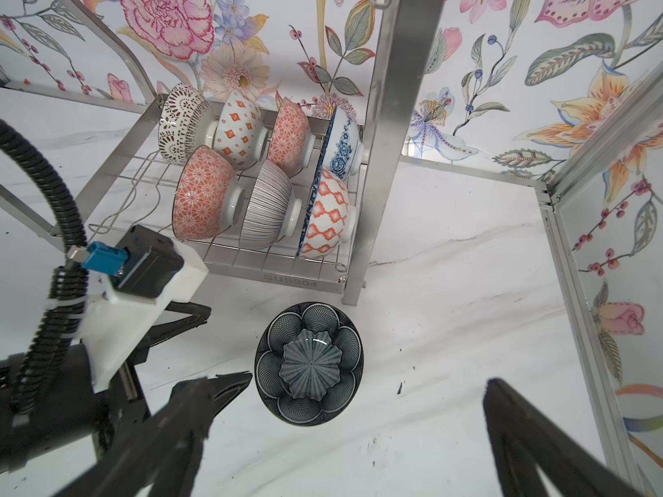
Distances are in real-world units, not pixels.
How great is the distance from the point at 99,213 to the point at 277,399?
1.301 ft

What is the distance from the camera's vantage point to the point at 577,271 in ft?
1.559

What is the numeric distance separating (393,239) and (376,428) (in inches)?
9.59

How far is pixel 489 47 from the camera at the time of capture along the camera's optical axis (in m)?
0.394

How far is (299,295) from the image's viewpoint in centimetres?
39.3

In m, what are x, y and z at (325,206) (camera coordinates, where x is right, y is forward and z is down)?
(-0.006, 0.305, -0.045)

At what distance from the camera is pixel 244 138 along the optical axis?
1.281ft

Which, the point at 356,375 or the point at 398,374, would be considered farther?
the point at 398,374

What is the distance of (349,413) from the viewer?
329 millimetres

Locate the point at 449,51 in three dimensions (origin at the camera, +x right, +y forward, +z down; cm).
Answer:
(18.6, 41.2, -29.0)

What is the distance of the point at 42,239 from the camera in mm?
423

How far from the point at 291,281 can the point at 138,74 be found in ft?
1.330

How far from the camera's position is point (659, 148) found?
14.41 inches

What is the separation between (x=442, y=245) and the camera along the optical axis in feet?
1.442

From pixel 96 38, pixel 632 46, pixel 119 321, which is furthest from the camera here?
pixel 96 38

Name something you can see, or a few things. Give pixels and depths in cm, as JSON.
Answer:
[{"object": "dish rack", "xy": [398, 129], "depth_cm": 16.1}]

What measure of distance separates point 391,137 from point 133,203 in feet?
1.509

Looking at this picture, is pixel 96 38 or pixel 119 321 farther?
pixel 96 38
